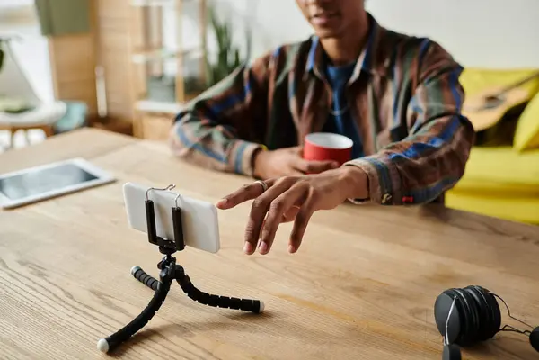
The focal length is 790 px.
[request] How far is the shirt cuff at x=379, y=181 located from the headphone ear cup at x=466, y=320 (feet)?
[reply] Roughly 1.1 feet.
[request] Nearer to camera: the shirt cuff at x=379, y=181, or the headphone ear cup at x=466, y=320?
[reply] The headphone ear cup is closer to the camera.
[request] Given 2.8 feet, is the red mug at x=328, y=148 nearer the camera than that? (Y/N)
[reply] N
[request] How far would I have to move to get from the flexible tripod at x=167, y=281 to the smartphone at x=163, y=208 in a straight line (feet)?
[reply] Just about 0.4 feet.
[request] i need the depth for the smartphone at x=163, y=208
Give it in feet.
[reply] The smartphone at x=163, y=208 sits about 3.4 feet away.
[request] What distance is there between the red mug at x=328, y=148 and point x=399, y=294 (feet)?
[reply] About 1.0 feet apart.
